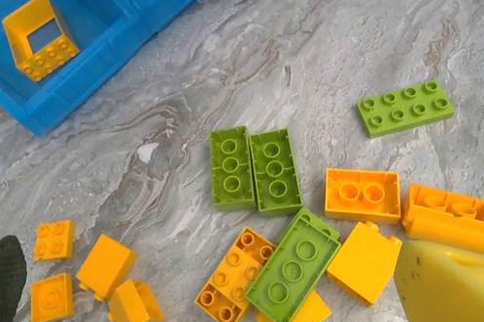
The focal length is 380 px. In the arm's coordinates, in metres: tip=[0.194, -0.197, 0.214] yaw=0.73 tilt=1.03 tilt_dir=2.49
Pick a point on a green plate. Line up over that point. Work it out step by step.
Green plate: pixel (405, 108)
Spot straight below the gripper: (290, 318)
Error right in the picture: about 0.104 m
Error up in the picture: about 0.146 m
Picture right, in the arm's axes = (cos(yaw), sin(yaw)) = (cos(0.73), sin(0.73)) = (0.745, 0.667)
Picture up, in the arm's axes = (-sin(yaw), cos(yaw)) = (-0.667, 0.745)
Move = error right * picture right + error up * picture up = 0.104 * (0.745, 0.667) + 0.146 * (-0.667, 0.745) = (-0.020, 0.178) m
Target = tip + move = (0.194, -0.197) + (-0.020, 0.178) = (0.174, -0.019) m
Distance to move = sqrt((-0.020)^2 + 0.178^2) = 0.179 m
Already lined up (within 0.02 m)? 0.179 >= 0.02, so no
